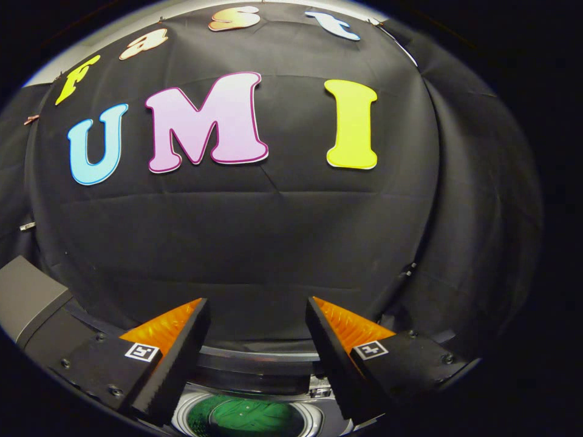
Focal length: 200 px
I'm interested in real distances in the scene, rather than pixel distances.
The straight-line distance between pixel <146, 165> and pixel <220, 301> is 590 mm.
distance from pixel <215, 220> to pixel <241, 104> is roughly 393 mm
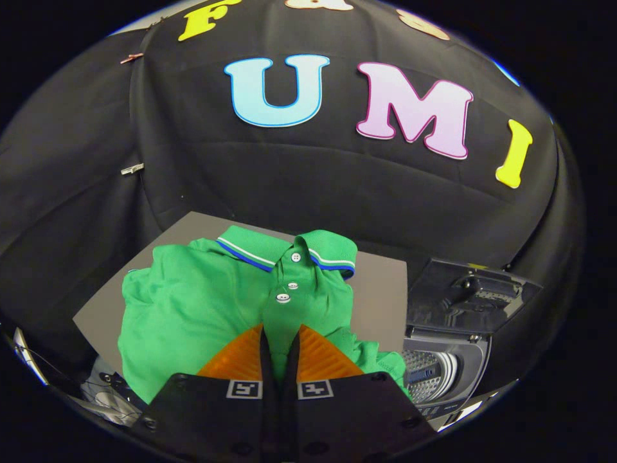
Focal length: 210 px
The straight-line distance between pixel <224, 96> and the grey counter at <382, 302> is 874 mm.
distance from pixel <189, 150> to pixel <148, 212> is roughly 557 mm
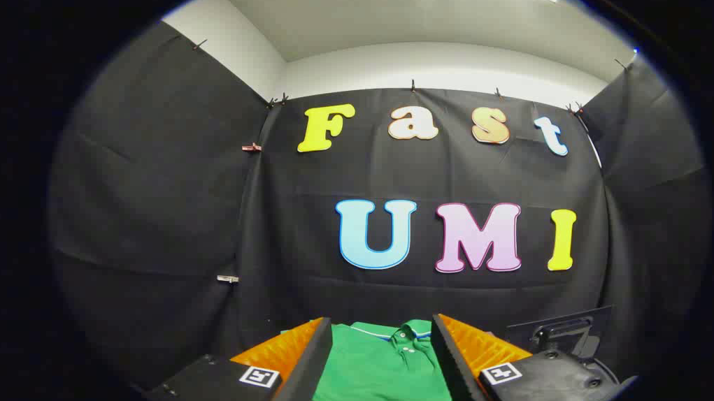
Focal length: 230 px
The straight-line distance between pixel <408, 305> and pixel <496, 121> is 1184 mm.
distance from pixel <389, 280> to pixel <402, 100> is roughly 1151 mm
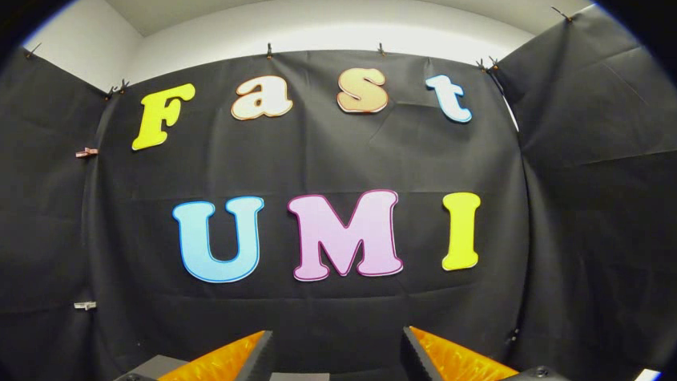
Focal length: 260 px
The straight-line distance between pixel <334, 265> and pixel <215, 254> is 413 mm.
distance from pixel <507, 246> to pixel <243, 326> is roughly 1034 mm
